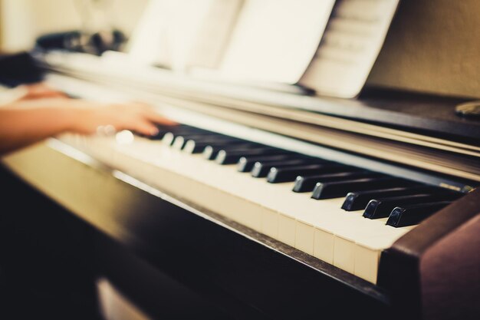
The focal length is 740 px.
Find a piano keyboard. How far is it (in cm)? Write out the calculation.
Position in the image: (278, 192)
Endpoints: (64, 137), (413, 226)
Apparent span = √((413 − 64)² + (226 − 137)²) = 360 px
True span ≈ 35.7 cm
Depth = focal length × true span ÷ apparent span = 740 × 35.7 ÷ 360 = 73.4 cm
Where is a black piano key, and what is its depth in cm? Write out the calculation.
Position in the image: (356, 186)
Endpoints: (313, 192), (415, 183)
Apparent span = √((415 − 313)² + (192 − 183)²) = 102 px
True span ≈ 10.0 cm
Depth = focal length × true span ÷ apparent span = 740 × 10.0 ÷ 102 = 72.5 cm
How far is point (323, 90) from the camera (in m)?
0.868
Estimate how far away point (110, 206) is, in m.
0.926
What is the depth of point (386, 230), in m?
0.628
